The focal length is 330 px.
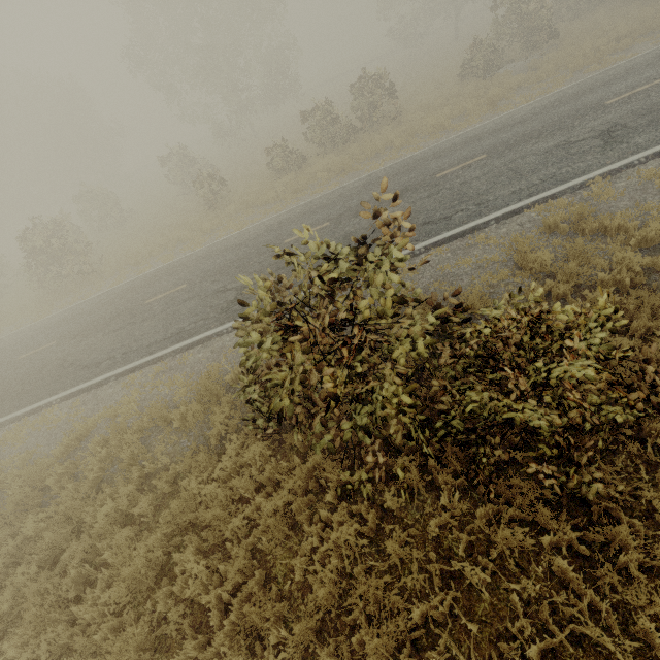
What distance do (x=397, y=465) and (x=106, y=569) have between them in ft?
17.5

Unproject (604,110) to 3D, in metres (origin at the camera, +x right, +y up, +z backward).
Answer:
(8.82, 7.03, -10.59)

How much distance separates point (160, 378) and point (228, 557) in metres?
5.45

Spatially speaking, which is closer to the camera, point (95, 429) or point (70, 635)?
point (70, 635)

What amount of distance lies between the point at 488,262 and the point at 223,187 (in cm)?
1743

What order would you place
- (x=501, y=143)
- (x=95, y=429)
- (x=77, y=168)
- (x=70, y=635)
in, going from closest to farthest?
(x=70, y=635)
(x=95, y=429)
(x=501, y=143)
(x=77, y=168)

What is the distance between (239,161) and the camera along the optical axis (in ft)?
89.4

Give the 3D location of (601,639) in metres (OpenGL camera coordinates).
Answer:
(2.66, -3.04, -3.23)

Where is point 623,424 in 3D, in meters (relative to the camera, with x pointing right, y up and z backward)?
(3.73, -1.20, -4.19)

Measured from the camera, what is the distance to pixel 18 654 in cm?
499

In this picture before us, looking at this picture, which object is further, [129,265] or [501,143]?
[129,265]

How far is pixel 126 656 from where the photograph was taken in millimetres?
4172

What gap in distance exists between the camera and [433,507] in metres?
4.70

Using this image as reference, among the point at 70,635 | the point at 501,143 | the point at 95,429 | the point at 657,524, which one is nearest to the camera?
the point at 657,524

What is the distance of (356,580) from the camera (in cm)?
431

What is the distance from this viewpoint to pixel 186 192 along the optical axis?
26.6m

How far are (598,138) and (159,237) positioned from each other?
19.8m

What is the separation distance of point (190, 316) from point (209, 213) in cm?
1041

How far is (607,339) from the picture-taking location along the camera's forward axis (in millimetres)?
5305

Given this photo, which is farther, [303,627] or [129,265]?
[129,265]

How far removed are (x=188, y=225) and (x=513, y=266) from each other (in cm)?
1755

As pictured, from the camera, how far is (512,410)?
12.7 ft
